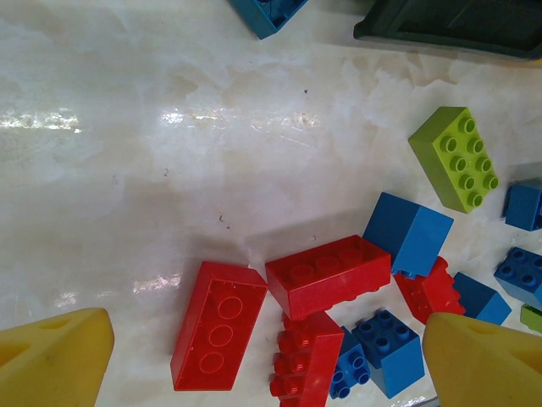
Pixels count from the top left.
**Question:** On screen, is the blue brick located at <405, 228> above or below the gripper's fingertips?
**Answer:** Above

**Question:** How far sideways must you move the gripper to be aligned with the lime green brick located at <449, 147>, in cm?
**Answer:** 11 cm to the right

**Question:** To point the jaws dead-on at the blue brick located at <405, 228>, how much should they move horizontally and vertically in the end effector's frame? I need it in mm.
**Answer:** 77 mm to the right / 21 mm down

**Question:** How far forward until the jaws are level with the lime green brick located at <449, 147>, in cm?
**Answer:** Around 12 cm

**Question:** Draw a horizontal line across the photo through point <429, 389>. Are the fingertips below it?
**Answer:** No

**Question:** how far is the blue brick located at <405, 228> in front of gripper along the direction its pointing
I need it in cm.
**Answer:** Around 9 cm

